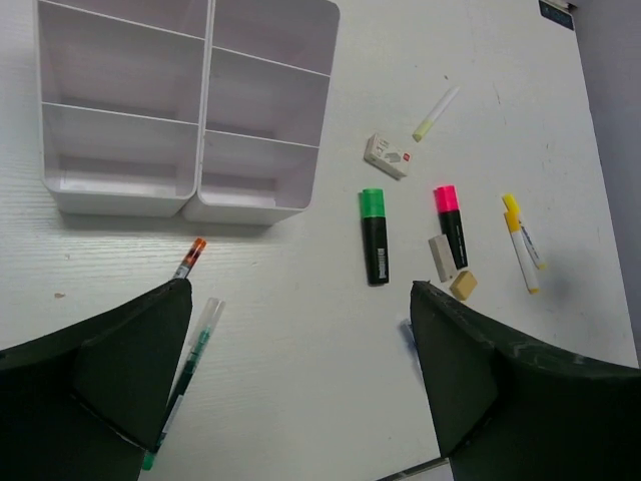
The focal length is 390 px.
Tell me which way, left or right, the TCP should go for the tan eraser seen at (466, 283). Use a full sentence. -> Relative to my fingers, the tan eraser seen at (466, 283) is on my right.
Identify whether the pale eraser seen at (444, 260) is left or right of the gripper in the image. Use a full sentence. -> With the gripper as reference, the pale eraser seen at (444, 260) sits to the right.
how far r the fingers from the white divided organizer box seen at (178, 104)
Use a full sentence. -> The white divided organizer box seen at (178, 104) is located 0.254 m from the end effector's fingertips.
Suppose you drive the end effector forward by 0.097 m. Would you still come up short of the tan eraser seen at (466, 283)? -> yep
How much further along its pointing direction must the tool tip go to reach the level of the pale eraser seen at (444, 260)? Use a full sentence. -> For the fingertips to be even with the pale eraser seen at (444, 260), the arm must advance 0.207 m.
